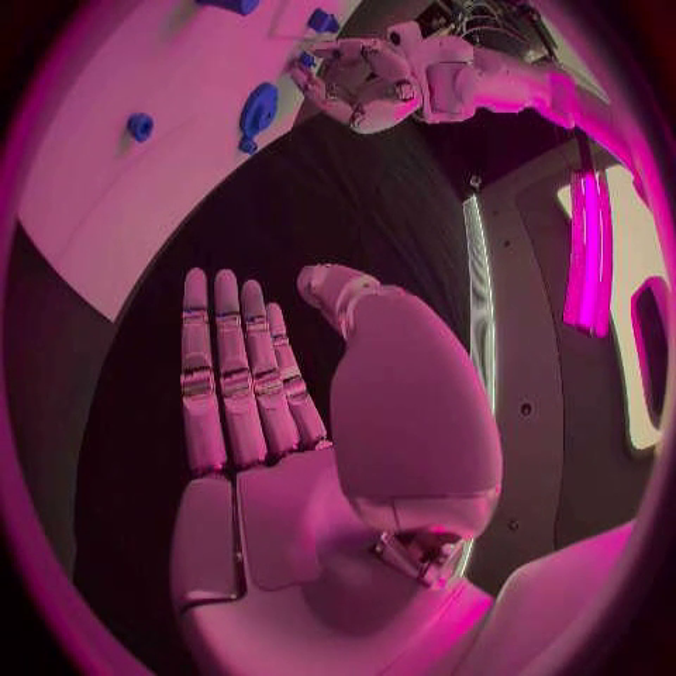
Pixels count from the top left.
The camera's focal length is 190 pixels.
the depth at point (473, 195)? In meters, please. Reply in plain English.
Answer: From the viewpoint of this photo, point (473, 195) is 2.20 m away.
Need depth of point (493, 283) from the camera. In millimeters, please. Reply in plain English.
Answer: From the lens, point (493, 283) is about 1676 mm away.
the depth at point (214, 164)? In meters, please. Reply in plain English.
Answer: From the viewpoint of this photo, point (214, 164) is 0.16 m away.
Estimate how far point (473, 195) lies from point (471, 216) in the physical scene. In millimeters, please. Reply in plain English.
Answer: A straight line from point (471, 216) to point (473, 195) would be 398 mm long.
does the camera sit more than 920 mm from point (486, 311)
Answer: yes
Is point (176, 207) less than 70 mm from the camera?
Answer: no
